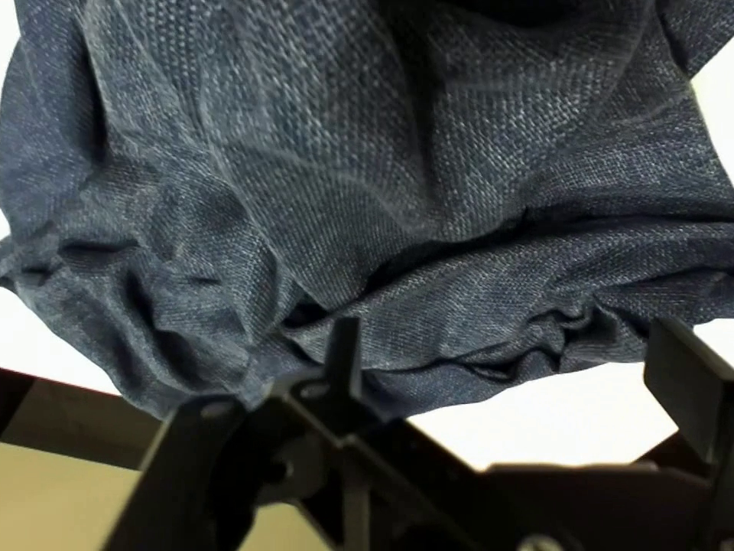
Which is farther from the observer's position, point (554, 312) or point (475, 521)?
point (554, 312)

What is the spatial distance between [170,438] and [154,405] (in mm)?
588

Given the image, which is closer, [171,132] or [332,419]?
[332,419]

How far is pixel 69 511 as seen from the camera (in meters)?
2.18

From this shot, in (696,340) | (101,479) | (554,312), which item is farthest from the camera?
(101,479)

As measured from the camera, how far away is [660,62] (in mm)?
304

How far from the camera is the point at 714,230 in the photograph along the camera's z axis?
362mm

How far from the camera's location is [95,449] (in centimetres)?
231.8

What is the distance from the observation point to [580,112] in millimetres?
268

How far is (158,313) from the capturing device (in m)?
0.53

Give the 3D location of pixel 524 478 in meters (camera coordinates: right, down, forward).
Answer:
(0.027, 0.034, 0.094)

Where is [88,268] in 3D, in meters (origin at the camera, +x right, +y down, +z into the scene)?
(-0.240, -0.006, 0.499)

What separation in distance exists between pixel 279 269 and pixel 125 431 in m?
2.11

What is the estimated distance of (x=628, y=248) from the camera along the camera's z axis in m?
0.39

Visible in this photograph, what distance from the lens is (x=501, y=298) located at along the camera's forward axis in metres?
0.44

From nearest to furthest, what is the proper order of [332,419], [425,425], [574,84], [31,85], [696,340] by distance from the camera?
[332,419]
[696,340]
[574,84]
[31,85]
[425,425]

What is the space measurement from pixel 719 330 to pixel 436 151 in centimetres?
35.8

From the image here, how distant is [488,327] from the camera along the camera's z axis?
469 millimetres

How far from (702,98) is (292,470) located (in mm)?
341

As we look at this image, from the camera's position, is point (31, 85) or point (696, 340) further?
point (31, 85)

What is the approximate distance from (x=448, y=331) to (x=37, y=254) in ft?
1.21

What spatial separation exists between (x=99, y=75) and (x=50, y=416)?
227.4 cm

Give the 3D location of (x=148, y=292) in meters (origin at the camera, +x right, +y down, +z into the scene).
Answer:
(-0.197, 0.016, 0.519)
